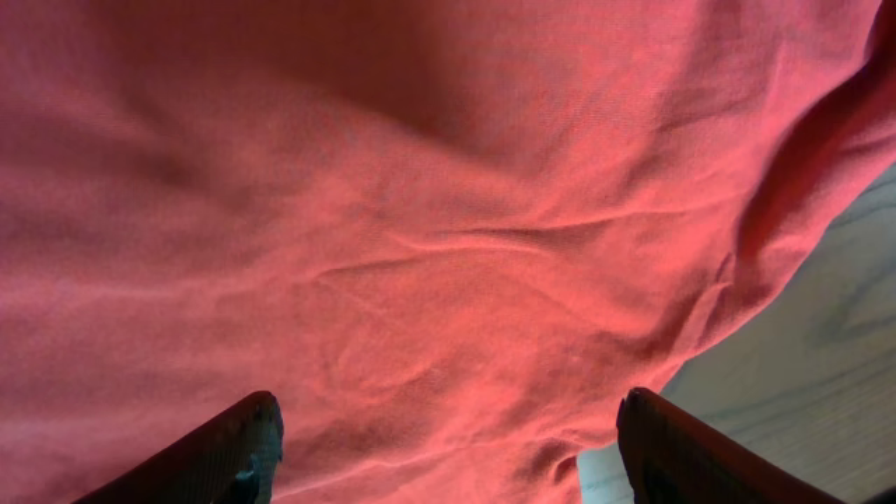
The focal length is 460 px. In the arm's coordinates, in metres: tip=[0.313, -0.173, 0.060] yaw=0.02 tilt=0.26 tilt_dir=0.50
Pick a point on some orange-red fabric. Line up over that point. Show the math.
Orange-red fabric: at (417, 214)
Spot straight below the gripper: (401, 282)
Offset right in the picture ≈ 0.006 m
Offset up in the picture ≈ 0.025 m
Picture right, in the arm's axes = (cos(yaw), sin(yaw)) = (cos(0.02), sin(0.02)) = (1.000, 0.020)
Picture up, in the arm's axes = (-sin(yaw), cos(yaw)) = (-0.020, 1.000)
Move = offset right * picture right + offset up * picture up = 0.006 * (1.000, 0.020) + 0.025 * (-0.020, 1.000) = (0.005, 0.025) m
New position = tip + move = (0.313, -0.173) + (0.005, 0.025) = (0.318, -0.148) m
Length of the move = sqrt(0.005^2 + 0.025^2) = 0.025 m
Already lined up (within 0.02 m)? 0.025 >= 0.02, so no
